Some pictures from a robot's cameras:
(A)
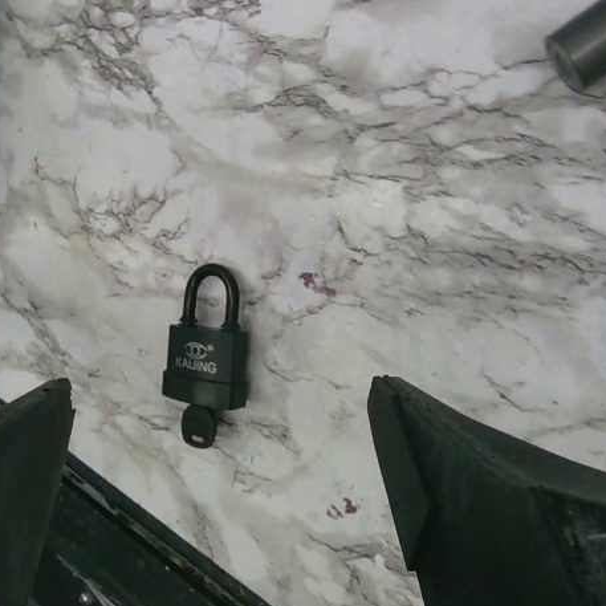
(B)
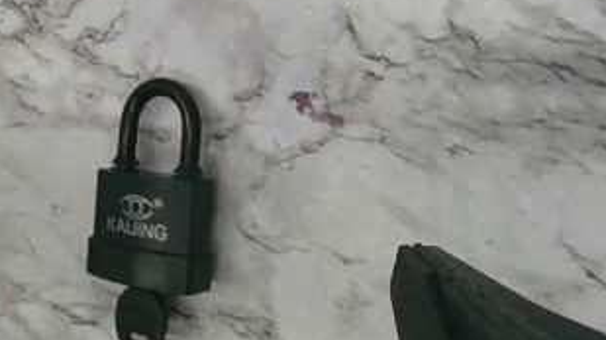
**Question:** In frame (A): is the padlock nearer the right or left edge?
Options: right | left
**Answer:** left

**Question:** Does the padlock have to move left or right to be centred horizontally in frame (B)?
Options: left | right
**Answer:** right

